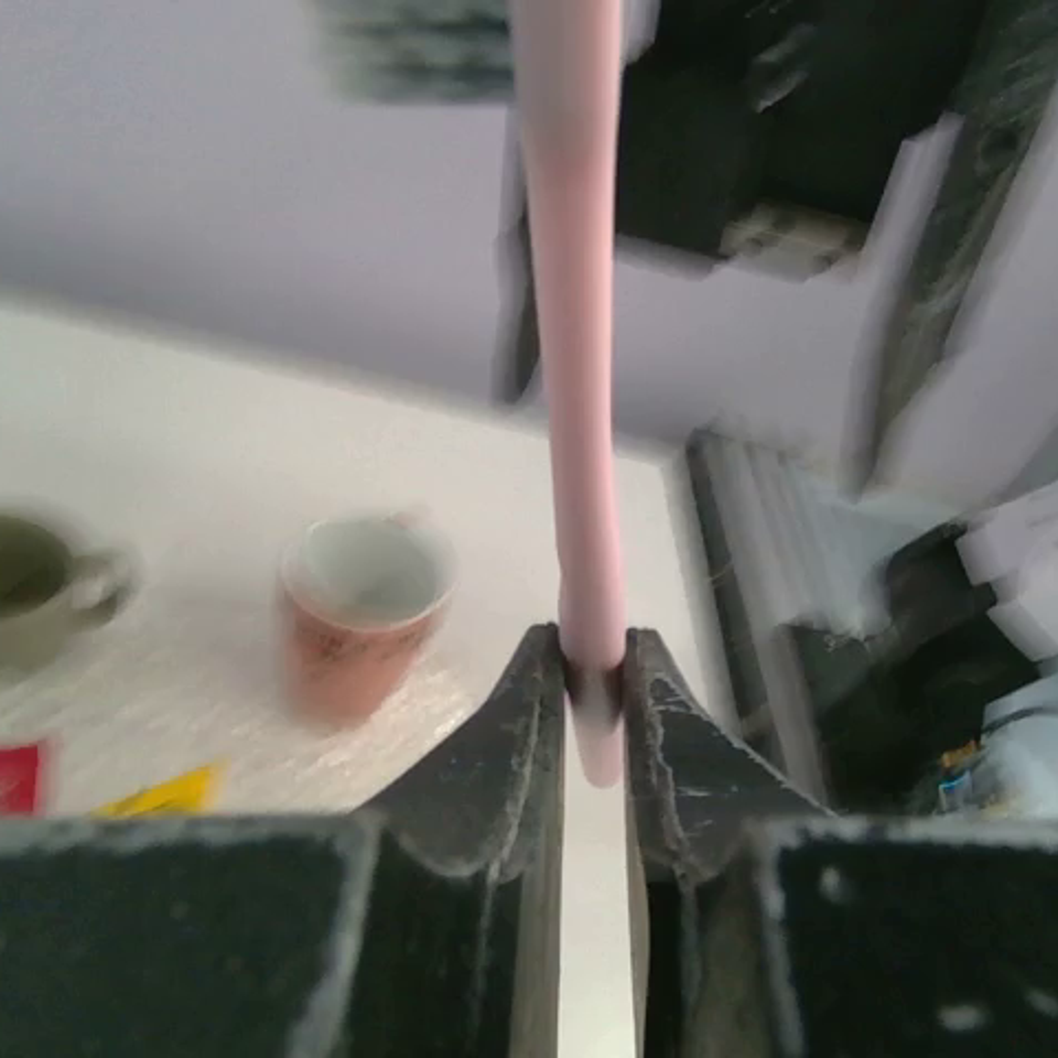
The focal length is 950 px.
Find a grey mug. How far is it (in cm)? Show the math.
Pixel: (1, 585)
Opposite edges: (14, 512), (14, 668)
Span in pixels = 668 − 512 = 156 px
Physical span ≈ 6.7 cm
Depth = focal length × physical span / span in pixels = 950 × 6.7 / 156 = 40.8 cm
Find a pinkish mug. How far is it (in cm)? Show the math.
Pixel: (364, 583)
Opposite edges: (363, 516), (363, 719)
Span in pixels = 719 − 516 = 203 px
Physical span ≈ 9.4 cm
Depth = focal length × physical span / span in pixels = 950 × 9.4 / 203 = 44.0 cm
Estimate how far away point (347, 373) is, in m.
0.711
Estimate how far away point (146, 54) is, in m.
0.555
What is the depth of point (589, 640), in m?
0.122
